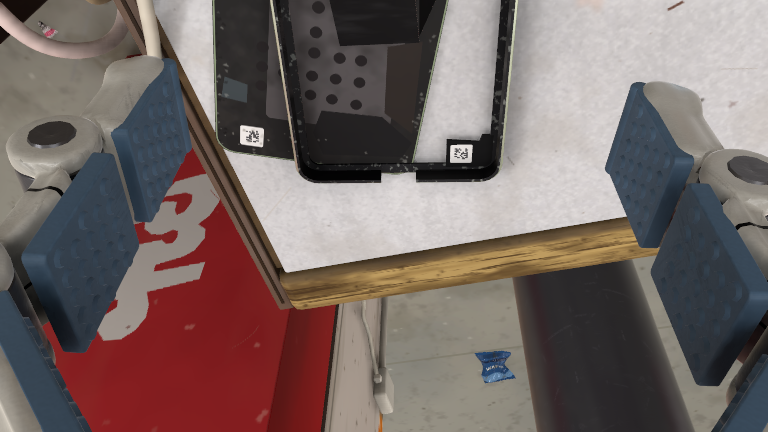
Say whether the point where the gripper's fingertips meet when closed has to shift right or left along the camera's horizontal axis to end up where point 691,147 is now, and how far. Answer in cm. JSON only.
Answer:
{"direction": "right", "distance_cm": 5.1}

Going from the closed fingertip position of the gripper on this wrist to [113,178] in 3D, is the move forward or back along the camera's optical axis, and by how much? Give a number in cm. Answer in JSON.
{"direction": "back", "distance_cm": 2.8}

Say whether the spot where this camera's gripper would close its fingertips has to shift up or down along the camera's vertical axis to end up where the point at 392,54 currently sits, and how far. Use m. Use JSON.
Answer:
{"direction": "up", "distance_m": 0.036}

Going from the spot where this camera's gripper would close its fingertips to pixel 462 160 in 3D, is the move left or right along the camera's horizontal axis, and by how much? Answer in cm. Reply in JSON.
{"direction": "right", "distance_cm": 2.6}

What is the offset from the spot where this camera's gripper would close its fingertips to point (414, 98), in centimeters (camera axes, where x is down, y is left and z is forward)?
(-2.3, -0.7, 9.2)

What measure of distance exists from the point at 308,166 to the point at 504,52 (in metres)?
0.084

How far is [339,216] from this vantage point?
269 mm

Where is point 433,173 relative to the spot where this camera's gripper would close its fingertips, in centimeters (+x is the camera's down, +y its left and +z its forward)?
(0.2, -1.5, 10.9)

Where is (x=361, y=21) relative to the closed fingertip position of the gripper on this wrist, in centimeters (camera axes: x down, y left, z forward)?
(-4.5, 1.1, 7.3)

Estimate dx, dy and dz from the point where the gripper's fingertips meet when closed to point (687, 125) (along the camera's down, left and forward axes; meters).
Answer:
(0.002, -0.053, -0.017)

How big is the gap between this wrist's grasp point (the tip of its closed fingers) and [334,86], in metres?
0.096

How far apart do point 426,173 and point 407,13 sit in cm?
6.2

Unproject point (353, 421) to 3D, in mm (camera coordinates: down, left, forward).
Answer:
(206, 31, 653)

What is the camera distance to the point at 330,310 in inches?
25.59

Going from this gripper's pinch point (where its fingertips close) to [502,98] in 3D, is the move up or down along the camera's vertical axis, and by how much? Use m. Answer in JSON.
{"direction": "up", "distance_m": 0.022}

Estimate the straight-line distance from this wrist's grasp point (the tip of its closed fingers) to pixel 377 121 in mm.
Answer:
100

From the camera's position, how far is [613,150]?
0.471 feet

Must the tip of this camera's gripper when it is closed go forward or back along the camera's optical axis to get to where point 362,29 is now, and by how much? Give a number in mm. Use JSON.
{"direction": "forward", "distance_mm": 75}

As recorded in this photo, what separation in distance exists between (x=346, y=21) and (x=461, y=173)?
0.235ft

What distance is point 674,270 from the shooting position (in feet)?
0.373
